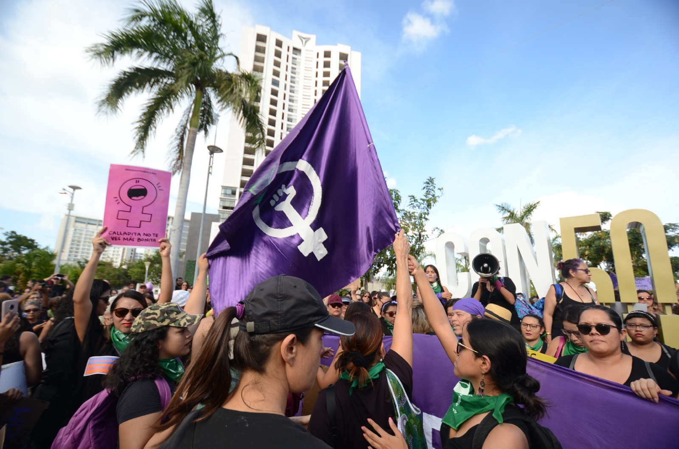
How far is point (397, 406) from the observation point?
1889mm

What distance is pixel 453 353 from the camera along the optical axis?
2.43 metres

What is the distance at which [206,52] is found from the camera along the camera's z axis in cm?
1149

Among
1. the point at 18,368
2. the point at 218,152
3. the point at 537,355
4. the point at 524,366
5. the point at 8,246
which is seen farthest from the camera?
the point at 8,246

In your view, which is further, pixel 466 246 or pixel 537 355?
pixel 466 246

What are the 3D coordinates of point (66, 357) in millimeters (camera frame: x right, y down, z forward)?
(-2158, 1055, 2805)

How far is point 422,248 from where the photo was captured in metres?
16.4

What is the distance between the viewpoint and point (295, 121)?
224 feet

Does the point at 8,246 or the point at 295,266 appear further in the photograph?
the point at 8,246

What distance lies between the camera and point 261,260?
137 inches

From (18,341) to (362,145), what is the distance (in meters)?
3.35

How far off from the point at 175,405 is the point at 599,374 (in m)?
2.84

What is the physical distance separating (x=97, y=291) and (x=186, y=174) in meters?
8.68

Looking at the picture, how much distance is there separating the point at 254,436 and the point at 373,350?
115 centimetres

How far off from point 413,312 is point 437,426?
5.24 ft

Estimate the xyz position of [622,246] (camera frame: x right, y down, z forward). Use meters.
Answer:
(6.28, 0.48, 7.87)

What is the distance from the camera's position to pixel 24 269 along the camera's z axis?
16172mm

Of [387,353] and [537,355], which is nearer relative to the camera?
[387,353]

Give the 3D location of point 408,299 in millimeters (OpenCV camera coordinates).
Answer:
(457, 495, 2350)

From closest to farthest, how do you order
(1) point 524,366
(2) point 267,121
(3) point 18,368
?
(1) point 524,366
(3) point 18,368
(2) point 267,121

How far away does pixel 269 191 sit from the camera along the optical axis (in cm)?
361

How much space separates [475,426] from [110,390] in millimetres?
1965

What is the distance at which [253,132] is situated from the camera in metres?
13.1
